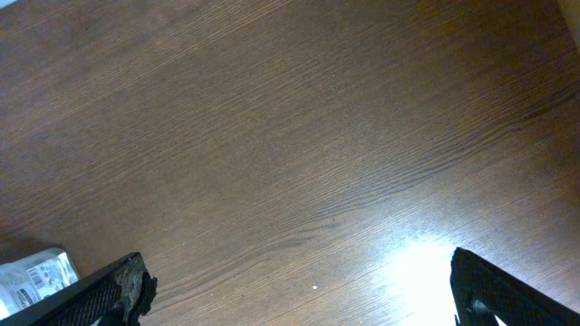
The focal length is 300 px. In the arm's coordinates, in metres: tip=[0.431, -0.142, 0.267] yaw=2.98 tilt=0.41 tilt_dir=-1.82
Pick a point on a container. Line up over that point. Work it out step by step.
Container: pixel (34, 276)
Going straight down, the gripper lands at: (280, 185)
Gap right in the picture ~ -0.252 m
Gap up in the picture ~ -0.089 m
Picture right, in the arm's axes = (cos(yaw), sin(yaw)) = (cos(2.98), sin(2.98)) = (-0.987, 0.161)
Picture up, in the arm's axes = (-sin(yaw), cos(yaw)) = (-0.161, -0.987)
Move = gap right * picture right + gap up * picture up = -0.252 * (-0.987, 0.161) + (-0.089) * (-0.161, -0.987) = (0.263, 0.047) m
Target = tip + move = (0.431, -0.142) + (0.263, 0.047) = (0.694, -0.095) m
Distance to move = sqrt(0.263**2 + 0.047**2) = 0.267 m
Already lined up (within 0.02 m)? 0.267 >= 0.02, so no
